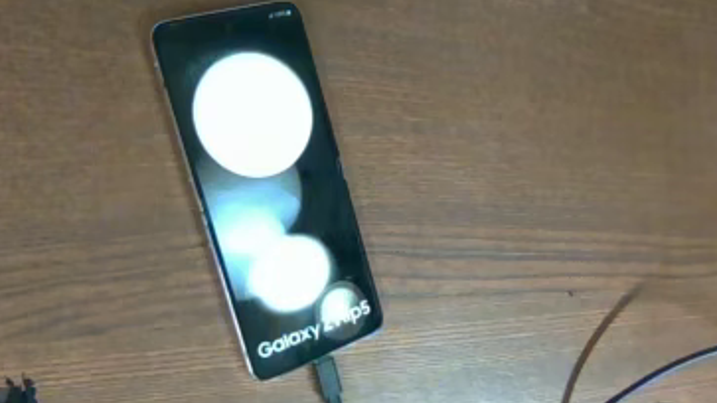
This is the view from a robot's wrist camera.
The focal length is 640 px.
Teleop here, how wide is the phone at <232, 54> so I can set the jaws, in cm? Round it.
It measures about 7 centimeters.
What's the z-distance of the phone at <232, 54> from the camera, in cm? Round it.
Approximately 29 centimeters.
